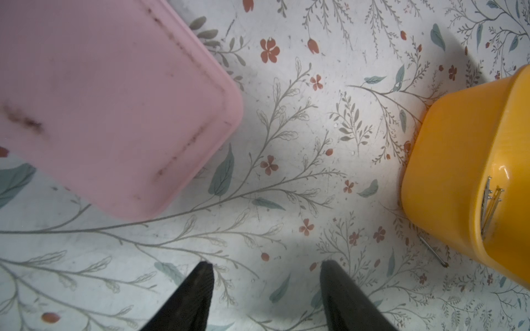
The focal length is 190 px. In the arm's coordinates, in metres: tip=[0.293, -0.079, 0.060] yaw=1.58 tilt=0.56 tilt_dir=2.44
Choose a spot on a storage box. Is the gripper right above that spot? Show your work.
Storage box: at (458, 160)
Spot straight below the gripper: (240, 233)
Offset right in the image ≈ 0.171 m
Offset up in the image ≈ 0.049 m
Image right, in the arm's axes = (cos(yaw), sin(yaw)) = (cos(1.58), sin(1.58)) = (-0.009, 1.000)
Image up, in the arm's axes = (-sin(yaw), cos(yaw)) = (-1.000, -0.009)
Move = offset right · image right + offset up · image up = 0.171 · (-0.009, 1.000) + 0.049 · (-1.000, -0.009) = (-0.051, 0.171) m
New position = tip + move = (0.293, -0.079) + (-0.051, 0.171) = (0.242, 0.092) m
Length of the move = √((-0.051)² + 0.171²) = 0.178 m
Lined up (within 0.02 m)? 0.178 ≥ 0.02, so no
